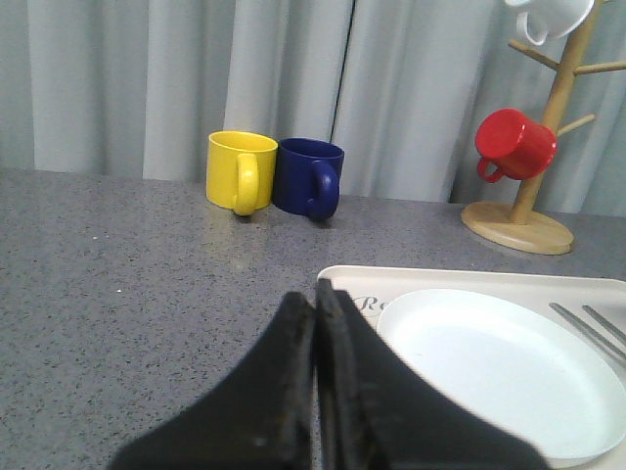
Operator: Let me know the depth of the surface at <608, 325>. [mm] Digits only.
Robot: 476
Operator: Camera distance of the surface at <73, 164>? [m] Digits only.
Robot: 0.656
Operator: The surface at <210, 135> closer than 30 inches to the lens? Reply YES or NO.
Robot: YES
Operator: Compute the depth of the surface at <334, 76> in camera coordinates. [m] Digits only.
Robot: 0.656
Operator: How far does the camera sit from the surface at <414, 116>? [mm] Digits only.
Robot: 691
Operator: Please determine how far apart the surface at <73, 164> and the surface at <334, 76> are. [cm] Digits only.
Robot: 37.3
